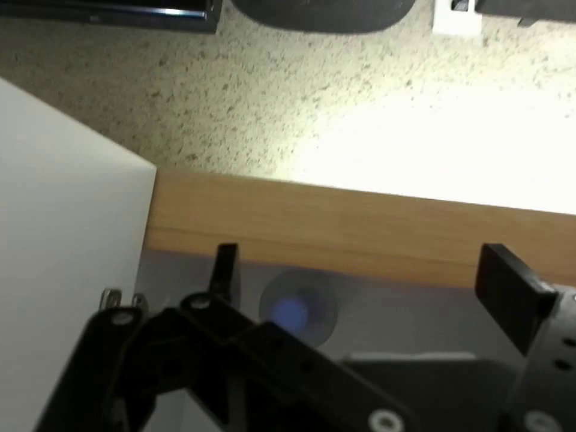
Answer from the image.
Query: hey which is further back, the white cabinet door near [11, 228] or pixel [293, 338]
(1) the white cabinet door near [11, 228]
(2) pixel [293, 338]
Result: (1)
Query: what is distance of pixel [230, 153] to the camera
(1) 66 cm
(2) 112 cm
Result: (1)
Query: How far away from the viewer does pixel [99, 197] sit?
(1) 16 cm
(2) 56 cm
(3) 30 cm
Result: (3)
Query: Determine the distance from pixel [417, 240] to pixel [105, 77].
(1) 84 cm
(2) 56 cm
Result: (2)
Query: Depth-wise, pixel [83, 126] or pixel [200, 170]: which comes first?
(1) pixel [83, 126]
(2) pixel [200, 170]
Result: (1)
